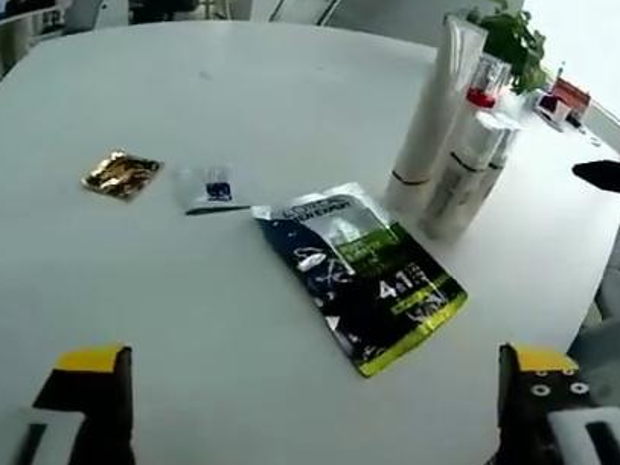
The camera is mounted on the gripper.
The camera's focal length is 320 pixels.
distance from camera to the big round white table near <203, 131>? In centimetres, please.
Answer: 34.8 centimeters
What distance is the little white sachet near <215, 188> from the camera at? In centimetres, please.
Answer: 28.2 centimeters
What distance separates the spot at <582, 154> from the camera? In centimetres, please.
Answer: 71.4 centimeters
